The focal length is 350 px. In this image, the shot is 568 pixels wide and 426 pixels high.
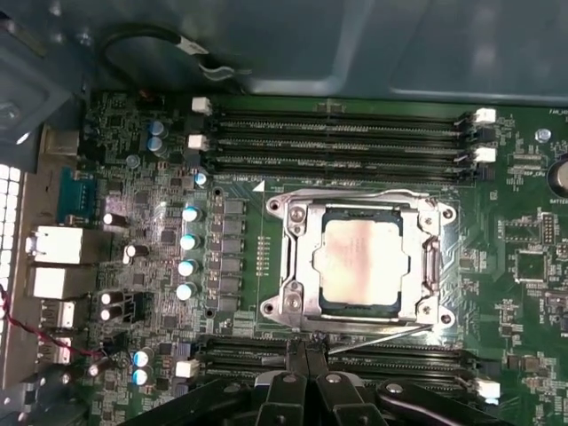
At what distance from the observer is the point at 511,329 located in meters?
0.186

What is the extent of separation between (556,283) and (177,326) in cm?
20.6

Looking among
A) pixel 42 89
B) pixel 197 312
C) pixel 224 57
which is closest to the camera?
pixel 42 89

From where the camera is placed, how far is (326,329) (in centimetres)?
18.7

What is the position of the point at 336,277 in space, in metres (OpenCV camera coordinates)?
(0.028, 0.031, 0.184)

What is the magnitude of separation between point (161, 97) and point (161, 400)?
6.71 inches

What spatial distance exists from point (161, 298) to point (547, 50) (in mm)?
219

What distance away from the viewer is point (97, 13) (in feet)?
0.453

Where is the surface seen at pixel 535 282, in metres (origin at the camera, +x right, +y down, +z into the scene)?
(0.137, 0.035, 0.188)

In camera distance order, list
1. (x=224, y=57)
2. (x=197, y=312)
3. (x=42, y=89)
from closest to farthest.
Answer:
(x=42, y=89)
(x=224, y=57)
(x=197, y=312)

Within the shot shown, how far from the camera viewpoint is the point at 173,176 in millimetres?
200

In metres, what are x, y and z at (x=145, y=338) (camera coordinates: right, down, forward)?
(-0.076, 0.066, 0.192)

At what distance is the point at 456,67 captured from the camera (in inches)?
6.51

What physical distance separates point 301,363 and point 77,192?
152 millimetres

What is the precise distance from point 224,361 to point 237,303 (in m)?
0.032

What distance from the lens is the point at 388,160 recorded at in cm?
19.3

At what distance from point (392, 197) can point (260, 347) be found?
108mm

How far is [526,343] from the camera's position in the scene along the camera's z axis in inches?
7.30

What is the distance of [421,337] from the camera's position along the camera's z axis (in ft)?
0.609

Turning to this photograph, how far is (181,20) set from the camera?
143mm

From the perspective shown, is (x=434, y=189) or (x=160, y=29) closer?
(x=160, y=29)

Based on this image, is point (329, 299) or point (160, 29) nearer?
point (160, 29)

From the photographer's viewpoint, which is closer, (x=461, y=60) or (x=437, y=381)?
(x=461, y=60)
